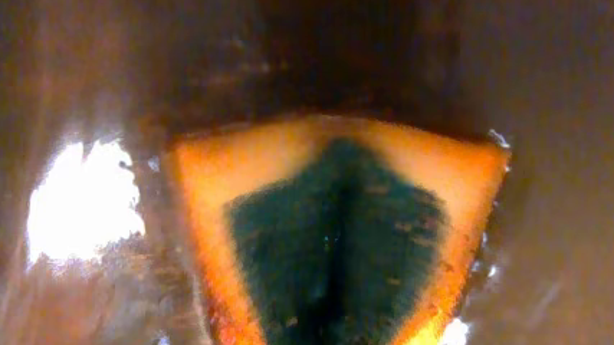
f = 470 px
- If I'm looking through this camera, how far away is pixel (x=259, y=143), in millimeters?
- Looks like 79 millimeters.
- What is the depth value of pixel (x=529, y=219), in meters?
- Around 0.086 meters.
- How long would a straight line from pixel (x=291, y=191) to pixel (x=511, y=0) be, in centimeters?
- About 4.7 centimeters, straight-line.
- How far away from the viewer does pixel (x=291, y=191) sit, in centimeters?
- Its depth is about 8.0 centimeters.
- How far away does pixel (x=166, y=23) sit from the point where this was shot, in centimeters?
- About 7.8 centimeters from the camera.
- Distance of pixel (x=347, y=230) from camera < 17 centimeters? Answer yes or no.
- Yes.
